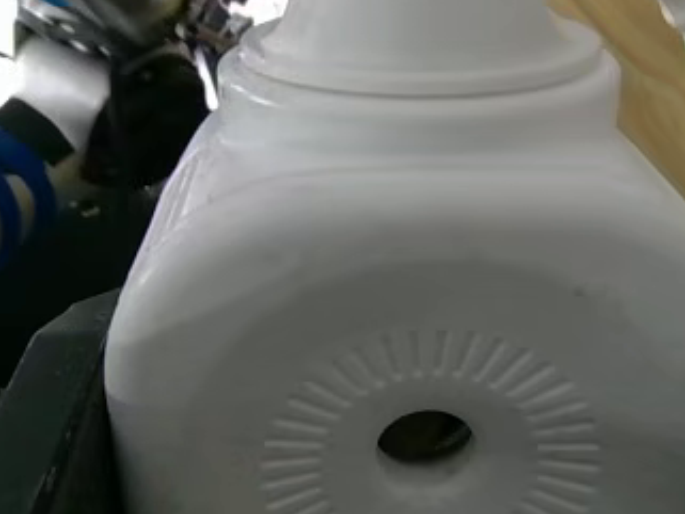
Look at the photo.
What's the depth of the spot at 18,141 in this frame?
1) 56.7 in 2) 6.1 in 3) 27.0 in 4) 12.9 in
4
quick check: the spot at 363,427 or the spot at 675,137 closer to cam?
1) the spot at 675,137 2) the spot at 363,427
2
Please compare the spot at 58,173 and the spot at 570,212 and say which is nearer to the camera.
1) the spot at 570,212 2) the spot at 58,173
1
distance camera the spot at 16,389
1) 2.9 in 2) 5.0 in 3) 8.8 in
1
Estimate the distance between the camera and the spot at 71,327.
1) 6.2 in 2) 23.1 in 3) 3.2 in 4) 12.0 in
3
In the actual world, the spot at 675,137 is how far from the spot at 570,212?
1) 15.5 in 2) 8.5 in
1
